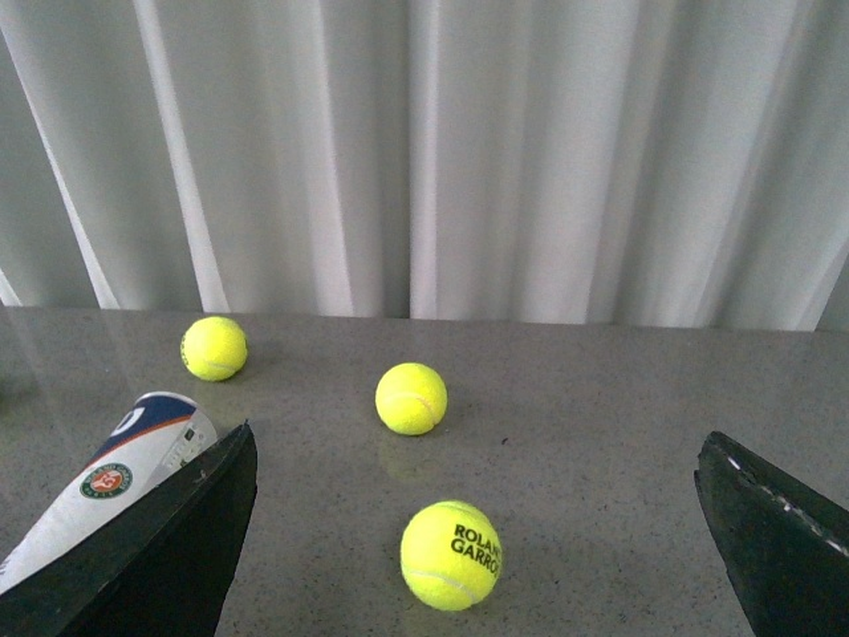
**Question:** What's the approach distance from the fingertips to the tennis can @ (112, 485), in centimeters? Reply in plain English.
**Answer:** The axial distance from the jaws to the tennis can @ (112, 485) is 18.0 cm.

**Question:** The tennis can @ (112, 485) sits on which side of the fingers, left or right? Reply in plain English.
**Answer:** For alignment with the tennis can @ (112, 485), the direction of travel is left.

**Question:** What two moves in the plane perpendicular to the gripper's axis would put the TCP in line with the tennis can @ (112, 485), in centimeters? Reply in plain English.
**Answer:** The in-plane displacement from the gripper axis to the tennis can @ (112, 485) amounts to 22.4 cm left and 20.6 cm down.

